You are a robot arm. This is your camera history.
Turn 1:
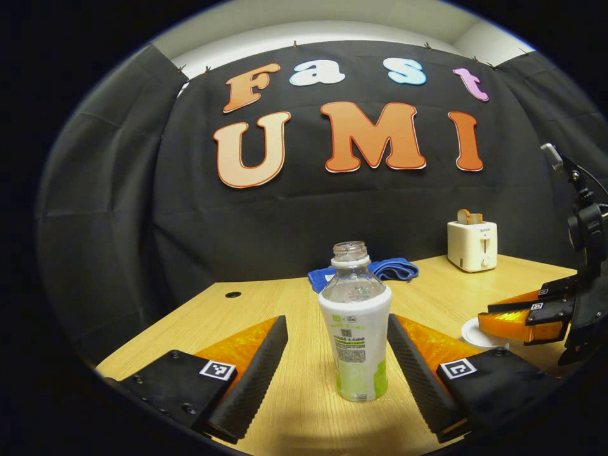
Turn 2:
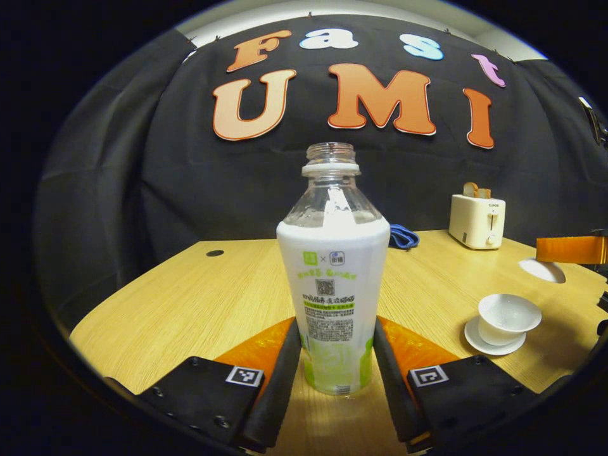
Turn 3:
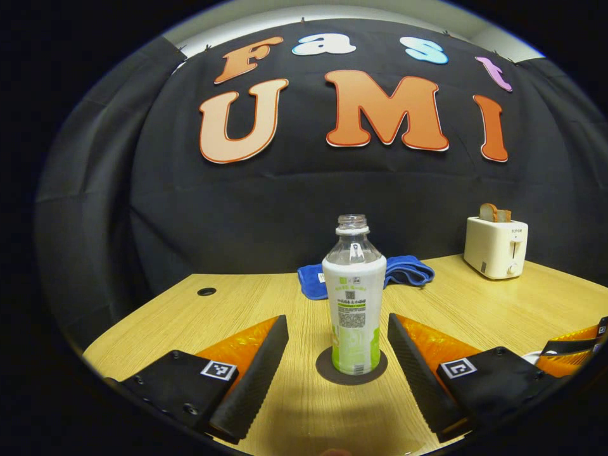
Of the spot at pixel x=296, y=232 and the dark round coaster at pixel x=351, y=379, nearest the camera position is the dark round coaster at pixel x=351, y=379.
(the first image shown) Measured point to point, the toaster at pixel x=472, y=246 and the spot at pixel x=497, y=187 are 0.406 m apart.
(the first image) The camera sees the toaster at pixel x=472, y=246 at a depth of 0.425 m.
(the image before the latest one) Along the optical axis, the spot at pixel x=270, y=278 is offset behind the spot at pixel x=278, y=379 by 0.309 m.
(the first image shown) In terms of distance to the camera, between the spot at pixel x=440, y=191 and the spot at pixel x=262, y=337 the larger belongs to the spot at pixel x=440, y=191.
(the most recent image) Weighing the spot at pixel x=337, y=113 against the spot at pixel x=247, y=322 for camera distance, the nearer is the spot at pixel x=247, y=322.
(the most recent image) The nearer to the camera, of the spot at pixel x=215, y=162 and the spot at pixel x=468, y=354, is the spot at pixel x=468, y=354.
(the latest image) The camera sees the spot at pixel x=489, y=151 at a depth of 0.395 m.
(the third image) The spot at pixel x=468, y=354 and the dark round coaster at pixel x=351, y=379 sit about 0.163 m from each other.
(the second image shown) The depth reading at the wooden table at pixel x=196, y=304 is 0.276 m.
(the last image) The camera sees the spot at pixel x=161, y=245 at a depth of 0.554 m.
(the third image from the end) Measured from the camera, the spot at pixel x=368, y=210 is 0.639 m away.
